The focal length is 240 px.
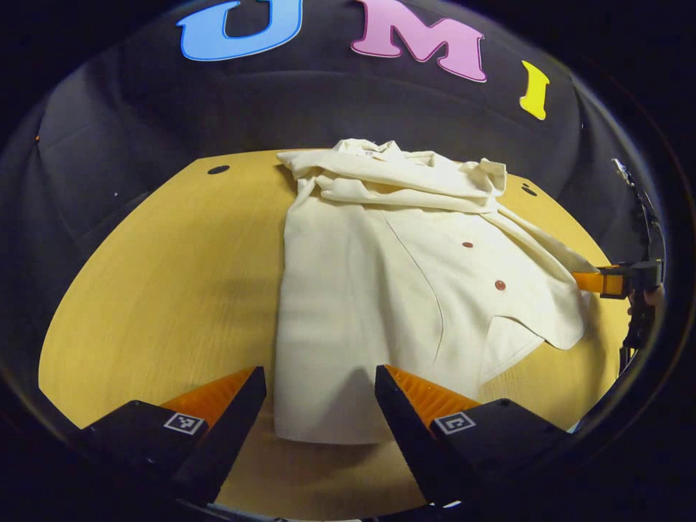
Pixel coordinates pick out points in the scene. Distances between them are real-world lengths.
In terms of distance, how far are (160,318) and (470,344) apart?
279mm

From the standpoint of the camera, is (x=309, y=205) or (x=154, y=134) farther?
(x=154, y=134)

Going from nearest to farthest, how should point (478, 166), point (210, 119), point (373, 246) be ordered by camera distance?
point (373, 246) → point (478, 166) → point (210, 119)

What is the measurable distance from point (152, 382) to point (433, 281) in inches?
10.80

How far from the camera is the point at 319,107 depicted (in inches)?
17.10

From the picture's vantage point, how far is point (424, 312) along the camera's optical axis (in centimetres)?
18.2

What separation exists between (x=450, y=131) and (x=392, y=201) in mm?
428

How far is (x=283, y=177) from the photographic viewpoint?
38.5cm

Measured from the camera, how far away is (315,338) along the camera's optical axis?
16.1cm

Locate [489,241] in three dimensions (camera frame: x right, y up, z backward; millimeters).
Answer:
(200, 33, -281)

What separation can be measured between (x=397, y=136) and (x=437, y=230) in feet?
1.309

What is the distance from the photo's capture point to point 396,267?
218mm

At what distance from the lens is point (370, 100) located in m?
0.423

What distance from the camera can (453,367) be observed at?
147mm

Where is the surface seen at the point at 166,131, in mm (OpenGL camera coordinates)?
(-475, 414, -385)

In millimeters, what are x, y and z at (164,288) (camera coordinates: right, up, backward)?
(-192, -33, -186)

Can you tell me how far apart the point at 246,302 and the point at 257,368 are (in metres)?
0.079

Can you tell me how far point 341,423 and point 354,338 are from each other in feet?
0.239

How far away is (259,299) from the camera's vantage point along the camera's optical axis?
0.191 metres

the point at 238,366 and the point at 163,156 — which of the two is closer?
the point at 238,366

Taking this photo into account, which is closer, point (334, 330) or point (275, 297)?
point (334, 330)

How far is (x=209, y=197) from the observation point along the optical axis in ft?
1.081

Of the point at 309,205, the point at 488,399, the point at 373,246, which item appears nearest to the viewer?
the point at 488,399
